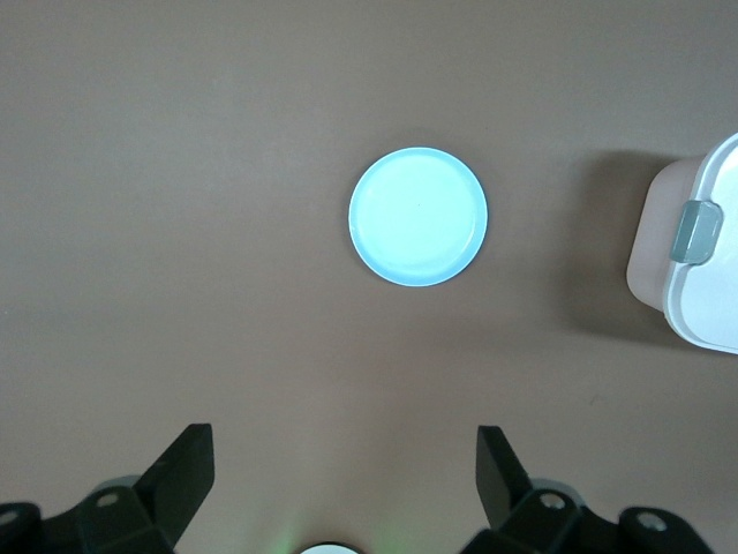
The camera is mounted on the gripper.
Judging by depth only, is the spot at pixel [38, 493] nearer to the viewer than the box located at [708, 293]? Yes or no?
no
